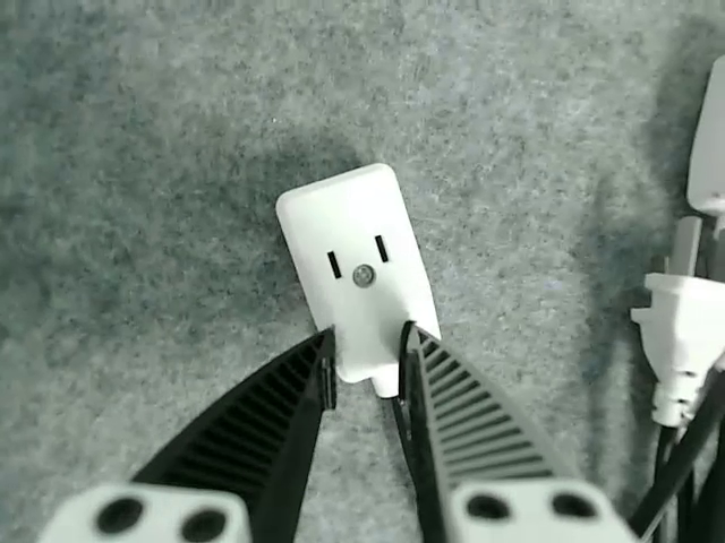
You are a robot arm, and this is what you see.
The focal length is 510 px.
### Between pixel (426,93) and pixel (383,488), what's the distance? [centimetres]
10.8cm or so.

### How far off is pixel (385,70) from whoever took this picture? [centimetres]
I'd estimate 13.9cm.

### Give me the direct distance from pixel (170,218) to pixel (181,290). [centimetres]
I get 1.9cm.

